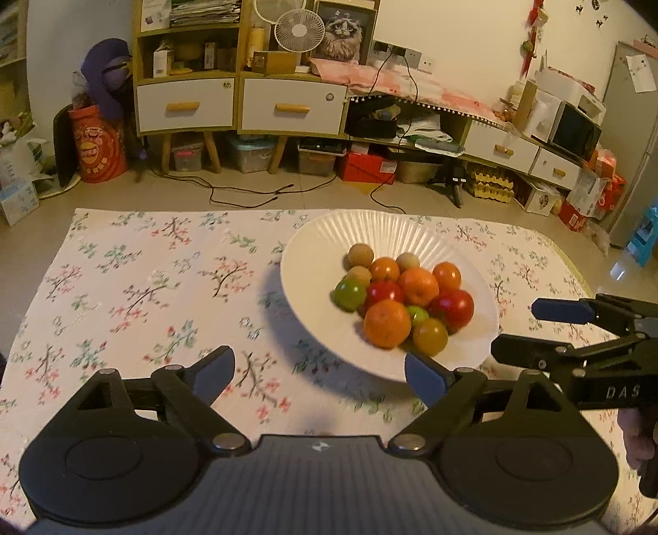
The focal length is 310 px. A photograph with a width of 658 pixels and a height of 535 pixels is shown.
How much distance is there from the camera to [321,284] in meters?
0.27

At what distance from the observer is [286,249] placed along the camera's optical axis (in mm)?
267

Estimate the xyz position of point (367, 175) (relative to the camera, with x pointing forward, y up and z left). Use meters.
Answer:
(1.178, 0.432, -0.194)

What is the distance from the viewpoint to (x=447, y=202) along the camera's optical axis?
1211 mm

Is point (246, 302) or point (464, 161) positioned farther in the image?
point (464, 161)

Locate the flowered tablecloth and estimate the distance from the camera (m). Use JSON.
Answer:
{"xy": [156, 288], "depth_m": 0.267}

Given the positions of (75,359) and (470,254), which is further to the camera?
(470,254)

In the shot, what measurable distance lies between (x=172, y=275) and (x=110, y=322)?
0.263 ft

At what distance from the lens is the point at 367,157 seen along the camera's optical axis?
1.13 metres

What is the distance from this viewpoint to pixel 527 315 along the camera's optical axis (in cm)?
31.1

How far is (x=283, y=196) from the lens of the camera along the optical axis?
1.04 m

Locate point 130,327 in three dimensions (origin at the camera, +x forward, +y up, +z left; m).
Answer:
(0.232, -0.040, 0.168)

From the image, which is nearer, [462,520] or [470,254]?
[462,520]

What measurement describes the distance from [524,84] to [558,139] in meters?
0.32

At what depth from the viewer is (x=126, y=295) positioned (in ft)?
0.83

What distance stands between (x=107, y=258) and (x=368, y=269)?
11.32 inches

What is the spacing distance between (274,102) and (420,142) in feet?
1.85

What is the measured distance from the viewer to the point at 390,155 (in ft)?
3.70
